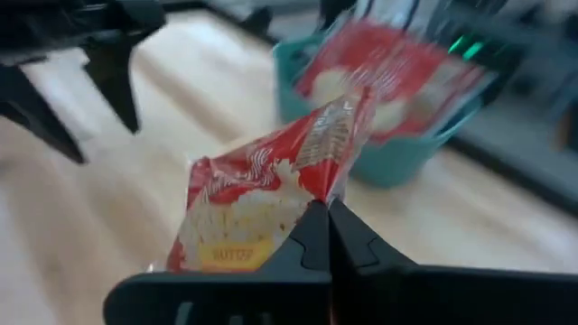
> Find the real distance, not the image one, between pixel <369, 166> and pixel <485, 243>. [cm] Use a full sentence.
The segment joining pixel <369, 166> and pixel <485, 243> has a length of 12.4 cm.
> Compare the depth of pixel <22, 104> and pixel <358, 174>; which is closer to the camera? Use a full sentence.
Comparing pixel <22, 104> with pixel <358, 174>, the nearer to the camera is pixel <22, 104>.
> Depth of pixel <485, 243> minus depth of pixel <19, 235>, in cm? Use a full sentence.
Subtracting the depth of pixel <19, 235> from that of pixel <485, 243> gives 5.6 cm.
